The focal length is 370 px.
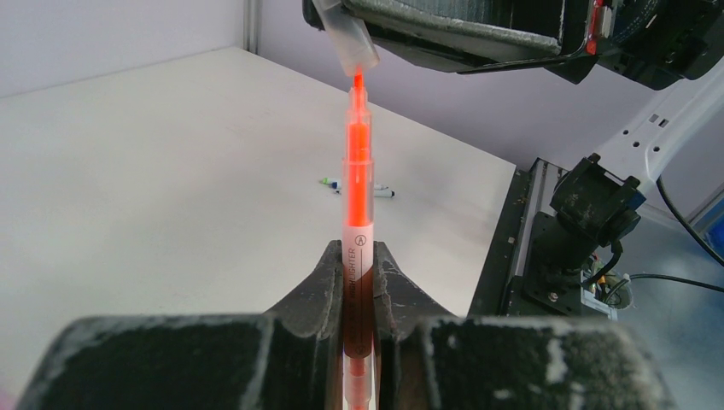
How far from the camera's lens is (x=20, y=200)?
0.390 m

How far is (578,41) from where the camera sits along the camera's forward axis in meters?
0.121

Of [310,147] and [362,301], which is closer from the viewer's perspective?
[362,301]

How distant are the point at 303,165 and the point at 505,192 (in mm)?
348

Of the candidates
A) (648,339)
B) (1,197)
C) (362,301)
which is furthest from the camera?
(648,339)

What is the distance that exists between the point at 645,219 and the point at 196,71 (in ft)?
2.954

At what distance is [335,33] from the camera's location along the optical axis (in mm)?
96

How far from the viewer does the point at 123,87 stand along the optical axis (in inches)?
24.25

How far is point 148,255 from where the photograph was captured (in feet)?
1.222

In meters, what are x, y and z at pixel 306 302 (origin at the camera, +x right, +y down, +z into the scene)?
(-0.013, 0.023, 0.086)

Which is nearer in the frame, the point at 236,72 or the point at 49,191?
the point at 49,191

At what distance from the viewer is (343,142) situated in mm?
637

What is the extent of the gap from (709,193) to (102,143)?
3.239ft

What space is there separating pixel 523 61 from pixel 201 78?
0.721 metres

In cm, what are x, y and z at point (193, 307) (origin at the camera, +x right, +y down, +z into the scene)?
(-15.9, 9.5, 34.0)

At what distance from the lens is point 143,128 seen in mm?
538

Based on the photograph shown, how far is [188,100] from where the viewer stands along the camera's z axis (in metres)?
0.631

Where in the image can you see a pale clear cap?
[352, 47]
